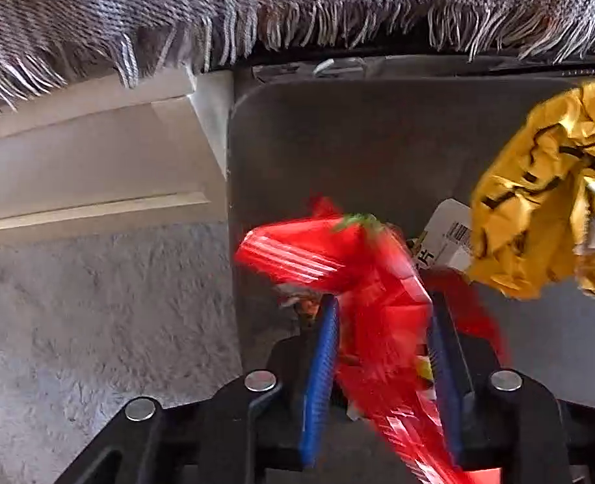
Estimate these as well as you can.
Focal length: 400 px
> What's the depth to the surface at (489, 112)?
roughly 16.3 cm
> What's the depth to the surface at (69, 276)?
roughly 37.7 cm
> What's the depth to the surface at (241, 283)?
roughly 14.7 cm
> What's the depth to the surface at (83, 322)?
roughly 36.5 cm
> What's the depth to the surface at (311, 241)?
roughly 11.2 cm
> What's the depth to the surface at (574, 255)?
roughly 10.5 cm
